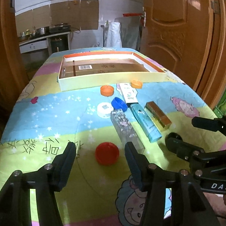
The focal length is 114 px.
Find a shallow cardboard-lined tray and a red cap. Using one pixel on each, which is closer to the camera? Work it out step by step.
Shallow cardboard-lined tray: pixel (111, 78), depth ≈ 25.9 cm
Red cap: pixel (107, 153), depth ≈ 14.0 cm
Depths: 14.0 < 25.9
Closer: red cap
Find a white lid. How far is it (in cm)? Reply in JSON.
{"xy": [104, 107], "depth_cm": 19.7}
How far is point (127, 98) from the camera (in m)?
0.22
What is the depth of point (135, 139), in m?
0.14
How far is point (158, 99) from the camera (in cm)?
23.6
